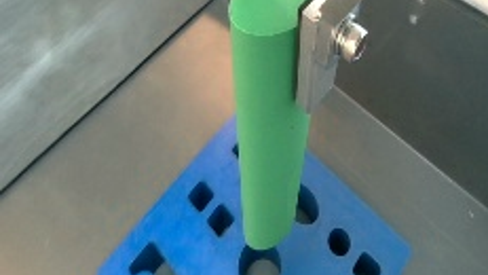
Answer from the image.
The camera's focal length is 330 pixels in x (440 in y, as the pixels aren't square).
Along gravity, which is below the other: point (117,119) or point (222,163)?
Point (117,119) is lower.

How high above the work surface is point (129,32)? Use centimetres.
Its height is 3.4 cm.

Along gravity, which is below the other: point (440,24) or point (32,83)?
It's point (32,83).

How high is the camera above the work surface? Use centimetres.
The camera is at 38.0 cm.

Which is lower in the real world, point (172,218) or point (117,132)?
It's point (117,132).

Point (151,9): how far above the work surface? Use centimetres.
Its height is 3.8 cm.

